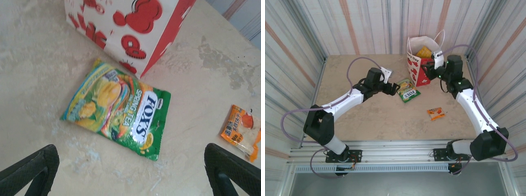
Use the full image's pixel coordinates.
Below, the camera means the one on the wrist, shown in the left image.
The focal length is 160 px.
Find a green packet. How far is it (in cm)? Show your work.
Location: (118, 108)
Edge pixels: (78, 88), (163, 127)
Size in pixels = √((163 - 78)² + (127 - 88)²) = 94 px
Real size ≈ 16.1 cm
Distance = focal length · real size / size in pixels = 160 · 16.1 / 94 = 27.4 cm
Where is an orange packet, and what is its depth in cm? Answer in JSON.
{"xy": [240, 130], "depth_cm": 32.2}
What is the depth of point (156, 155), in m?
0.253
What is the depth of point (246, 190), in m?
0.062
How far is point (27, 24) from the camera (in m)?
0.322
